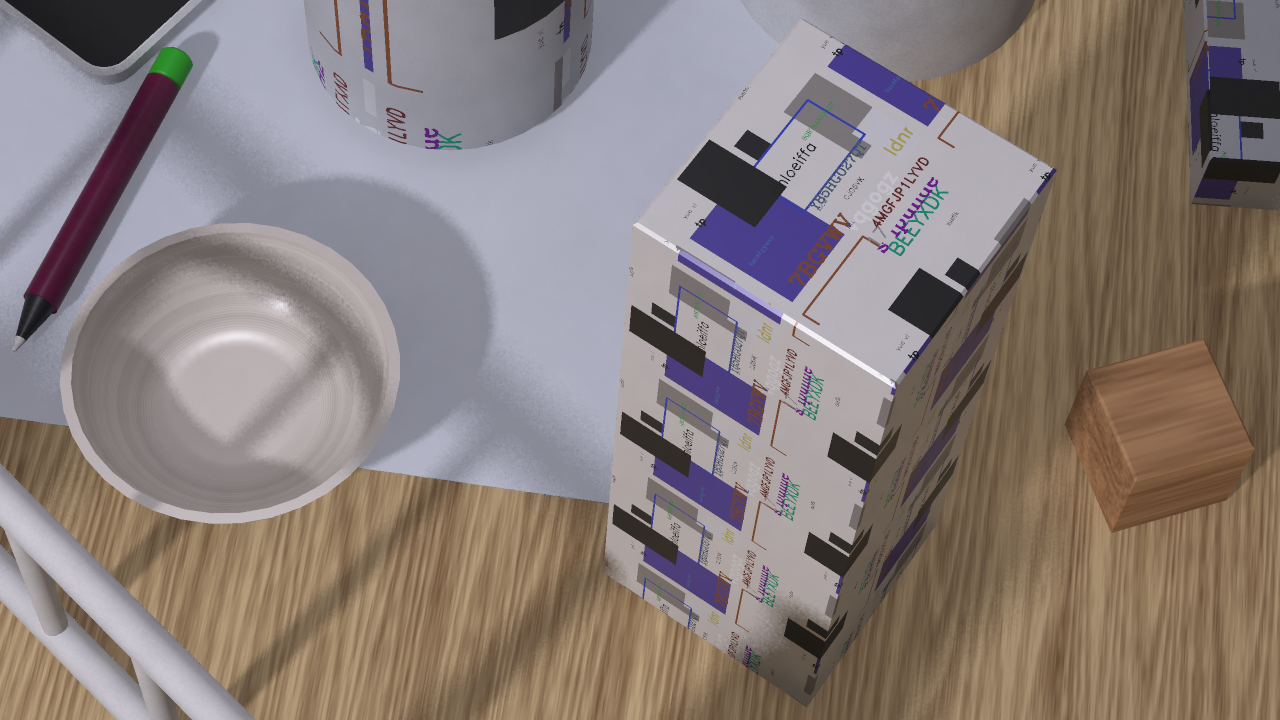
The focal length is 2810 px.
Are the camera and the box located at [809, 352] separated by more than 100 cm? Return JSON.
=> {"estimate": false}
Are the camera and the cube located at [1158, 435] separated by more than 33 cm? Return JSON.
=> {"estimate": true}
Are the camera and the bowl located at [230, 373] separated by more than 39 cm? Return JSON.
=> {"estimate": true}
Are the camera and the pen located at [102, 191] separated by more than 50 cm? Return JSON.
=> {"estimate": true}
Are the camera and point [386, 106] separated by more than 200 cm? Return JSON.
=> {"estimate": false}
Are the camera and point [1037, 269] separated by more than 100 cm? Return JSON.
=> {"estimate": false}
